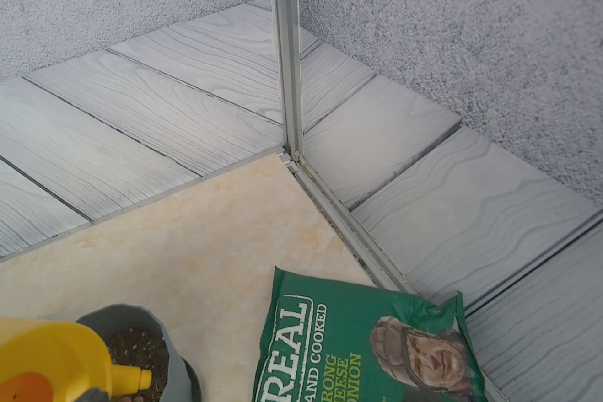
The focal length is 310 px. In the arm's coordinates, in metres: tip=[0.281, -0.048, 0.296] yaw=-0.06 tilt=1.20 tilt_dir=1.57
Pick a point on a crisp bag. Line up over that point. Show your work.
Crisp bag: pixel (345, 351)
Going straight down, the gripper lands: below the image
Offset right in the image: about 0.058 m
Offset up in the image: about 0.103 m
Image right, in the arm's axes = (cos(yaw), sin(yaw)) = (cos(-0.06), sin(-0.06)) = (0.998, -0.060)
Image up, in the arm's axes = (-sin(yaw), cos(yaw)) = (0.060, 0.998)
Move = offset right * image right + offset up * image up = 0.058 * (0.998, -0.060) + 0.103 * (0.060, 0.998) = (0.064, 0.099) m
Target = tip + move = (0.281, -0.048) + (0.064, 0.099) = (0.345, 0.051) m
Length of the move = sqrt(0.064^2 + 0.099^2) = 0.118 m
Already lined up (within 0.02 m)? 0.118 >= 0.02, so no
